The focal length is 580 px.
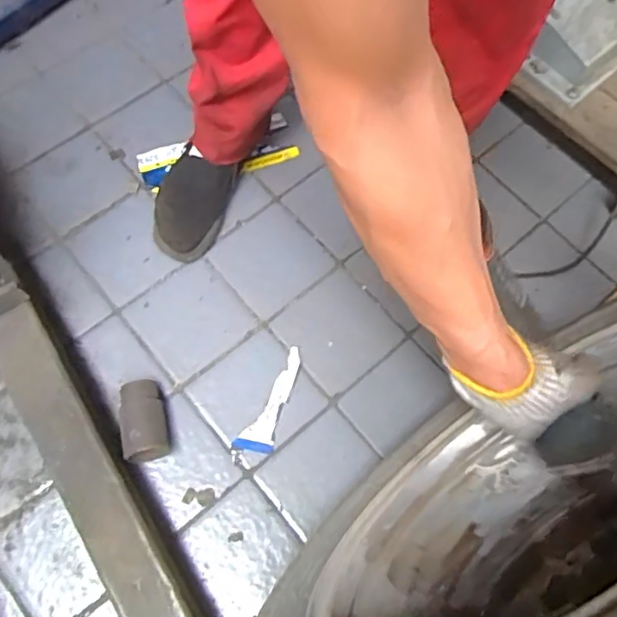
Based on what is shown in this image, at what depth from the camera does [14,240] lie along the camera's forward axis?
34.77 inches

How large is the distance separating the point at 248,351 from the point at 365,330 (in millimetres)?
176

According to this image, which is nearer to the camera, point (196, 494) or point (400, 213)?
point (400, 213)

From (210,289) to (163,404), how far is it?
0.196m

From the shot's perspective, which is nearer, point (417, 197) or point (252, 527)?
point (417, 197)

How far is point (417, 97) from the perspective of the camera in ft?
1.075

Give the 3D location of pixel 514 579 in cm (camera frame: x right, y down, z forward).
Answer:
(22.0, 29.1, 62.7)

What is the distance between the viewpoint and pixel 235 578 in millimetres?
742

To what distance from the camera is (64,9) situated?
42.58 inches

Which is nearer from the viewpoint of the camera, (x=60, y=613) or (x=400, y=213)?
(x=400, y=213)

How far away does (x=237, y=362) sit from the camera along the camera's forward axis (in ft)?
2.780

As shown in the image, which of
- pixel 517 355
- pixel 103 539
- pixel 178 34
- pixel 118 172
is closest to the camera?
pixel 517 355

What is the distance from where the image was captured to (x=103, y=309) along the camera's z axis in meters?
0.861

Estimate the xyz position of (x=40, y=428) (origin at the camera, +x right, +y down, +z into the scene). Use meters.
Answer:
(-0.327, 0.147, 0.713)

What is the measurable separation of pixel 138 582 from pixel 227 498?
159 mm

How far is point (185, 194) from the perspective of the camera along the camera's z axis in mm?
891

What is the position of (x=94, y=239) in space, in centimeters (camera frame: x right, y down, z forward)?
(-33.2, -10.8, 90.7)

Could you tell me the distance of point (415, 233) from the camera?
34.9 centimetres

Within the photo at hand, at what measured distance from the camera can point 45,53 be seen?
1060 mm

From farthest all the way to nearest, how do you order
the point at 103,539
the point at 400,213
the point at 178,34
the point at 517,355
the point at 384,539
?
the point at 178,34 → the point at 103,539 → the point at 384,539 → the point at 517,355 → the point at 400,213

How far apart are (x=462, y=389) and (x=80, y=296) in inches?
23.73

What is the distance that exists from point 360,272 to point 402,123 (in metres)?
0.577

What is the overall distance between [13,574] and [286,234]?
0.593m
